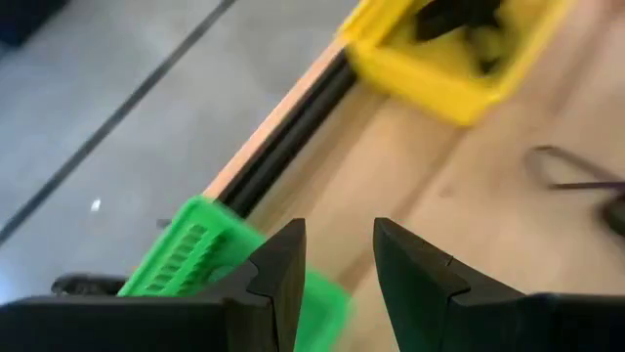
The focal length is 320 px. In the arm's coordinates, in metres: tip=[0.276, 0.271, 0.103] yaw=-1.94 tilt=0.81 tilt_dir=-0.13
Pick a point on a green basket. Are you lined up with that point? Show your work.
Green basket: at (207, 242)
Where the gripper would land if lowered vertically: (371, 275)
Error right in the picture ≈ -0.105 m
Error up in the picture ≈ 0.022 m
Picture right, in the arm's axes = (cos(yaw), sin(yaw)) = (cos(-1.94), sin(-1.94)) = (-0.361, -0.933)
Picture up, in the arm's axes = (-sin(yaw), cos(yaw)) = (0.933, -0.361)
Move = error right × picture right + error up × picture up = -0.105 × (-0.361, -0.933) + 0.022 × (0.933, -0.361) = (0.058, 0.090) m
Goal = tip + move = (0.276, 0.271) + (0.058, 0.090) = (0.334, 0.361) m
Length of the move = √(0.058² + 0.090²) = 0.107 m
Lined up (within 0.02 m)? 0.107 ≥ 0.02, so no
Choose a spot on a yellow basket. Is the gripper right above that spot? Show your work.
Yellow basket: at (424, 71)
Where the gripper would land if lowered vertically: (371, 275)
Error right in the picture ≈ 0.046 m
Error up in the picture ≈ 0.109 m
Picture right, in the arm's axes = (cos(yaw), sin(yaw)) = (cos(-1.94), sin(-1.94)) = (-0.361, -0.933)
Picture up, in the arm's axes = (-sin(yaw), cos(yaw)) = (0.933, -0.361)
Move = error right × picture right + error up × picture up = 0.046 × (-0.361, -0.933) + 0.109 × (0.933, -0.361) = (0.085, -0.082) m
Goal = tip + move = (0.276, 0.271) + (0.085, -0.082) = (0.361, 0.189) m
Length of the move = √(0.085² + (-0.082)²) = 0.118 m
Lined up (within 0.02 m)? 0.118 ≥ 0.02, so no
